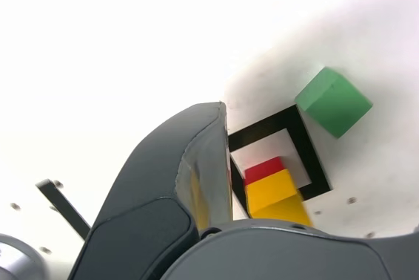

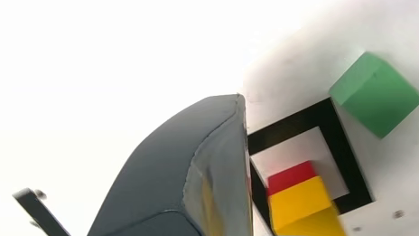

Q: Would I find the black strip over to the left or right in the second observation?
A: Left.
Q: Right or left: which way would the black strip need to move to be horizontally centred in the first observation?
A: Right.
